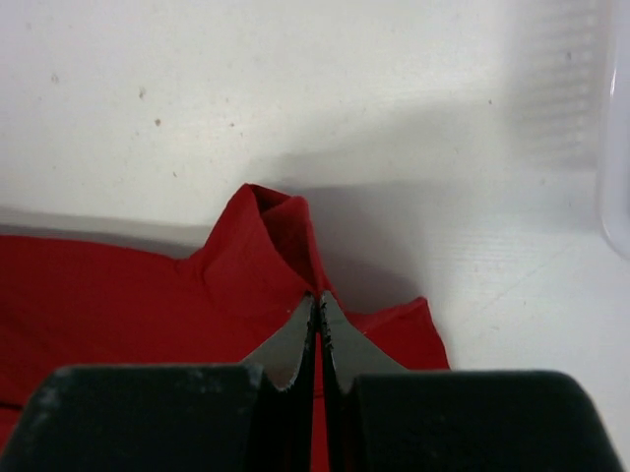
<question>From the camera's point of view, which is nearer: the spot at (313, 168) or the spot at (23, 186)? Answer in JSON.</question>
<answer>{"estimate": "spot at (313, 168)"}</answer>
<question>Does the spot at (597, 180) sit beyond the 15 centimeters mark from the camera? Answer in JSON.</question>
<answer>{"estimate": true}</answer>
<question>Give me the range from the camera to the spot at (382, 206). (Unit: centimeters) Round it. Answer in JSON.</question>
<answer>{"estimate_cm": 31}</answer>
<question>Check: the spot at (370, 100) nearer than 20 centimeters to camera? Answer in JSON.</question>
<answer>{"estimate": false}</answer>
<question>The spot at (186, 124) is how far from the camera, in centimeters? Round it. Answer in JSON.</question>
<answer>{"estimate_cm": 33}</answer>
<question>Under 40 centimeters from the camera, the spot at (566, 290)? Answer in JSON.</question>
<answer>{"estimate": true}</answer>
